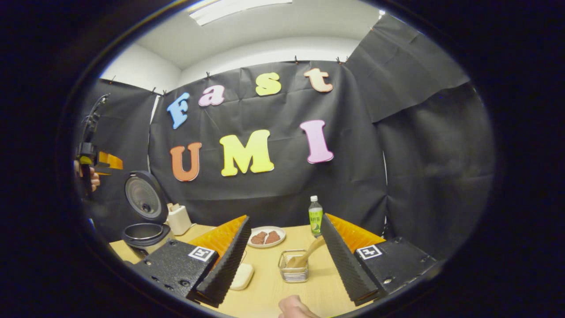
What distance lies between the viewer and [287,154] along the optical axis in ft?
2.81

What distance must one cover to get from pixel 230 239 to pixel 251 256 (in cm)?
48.1

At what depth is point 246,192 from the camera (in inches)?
33.07

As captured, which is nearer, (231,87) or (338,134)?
(338,134)

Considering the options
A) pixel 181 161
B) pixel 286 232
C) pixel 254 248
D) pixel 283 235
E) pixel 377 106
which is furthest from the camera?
pixel 181 161

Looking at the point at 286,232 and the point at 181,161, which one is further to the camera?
the point at 181,161

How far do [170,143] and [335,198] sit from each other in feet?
4.35

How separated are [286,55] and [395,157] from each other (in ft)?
4.48

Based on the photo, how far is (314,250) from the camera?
0.26 meters

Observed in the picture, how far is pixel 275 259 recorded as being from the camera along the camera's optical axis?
403 millimetres

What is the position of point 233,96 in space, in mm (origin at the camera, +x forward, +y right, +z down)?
(924, -372, -566)

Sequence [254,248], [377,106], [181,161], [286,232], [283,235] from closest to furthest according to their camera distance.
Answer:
1. [254,248]
2. [283,235]
3. [286,232]
4. [377,106]
5. [181,161]

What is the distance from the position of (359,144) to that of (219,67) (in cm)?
150.3

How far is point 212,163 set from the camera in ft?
2.88

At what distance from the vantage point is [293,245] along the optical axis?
491 millimetres

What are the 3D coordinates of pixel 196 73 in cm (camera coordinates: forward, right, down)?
(111.8, -102.5, -120.3)

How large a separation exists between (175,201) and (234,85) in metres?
1.13

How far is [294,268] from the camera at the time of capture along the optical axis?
25.2 cm

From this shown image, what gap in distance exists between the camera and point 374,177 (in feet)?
2.56

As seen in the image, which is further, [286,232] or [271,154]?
[271,154]

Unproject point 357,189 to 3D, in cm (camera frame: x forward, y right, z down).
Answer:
(80.4, 48.0, 19.6)

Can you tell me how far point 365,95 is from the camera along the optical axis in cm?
80.7

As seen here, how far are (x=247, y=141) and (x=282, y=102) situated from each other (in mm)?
398
